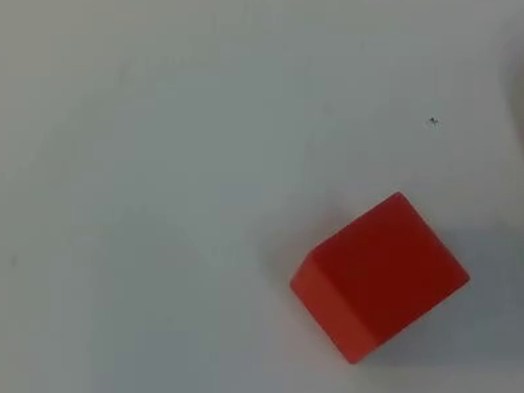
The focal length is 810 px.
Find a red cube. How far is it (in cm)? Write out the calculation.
Position in the image: (383, 271)
Opposite edges: (316, 320), (433, 233)
Size in the image = sqrt((433 - 316)**2 + (320 - 233)**2) = 146 px
True size ~ 6.3 cm
Distance = focal length * true size / size in the image = 810 * 6.3 / 146 = 35.0 cm
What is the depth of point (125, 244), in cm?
37.4
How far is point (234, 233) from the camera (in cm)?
38.0
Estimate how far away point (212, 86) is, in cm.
40.1
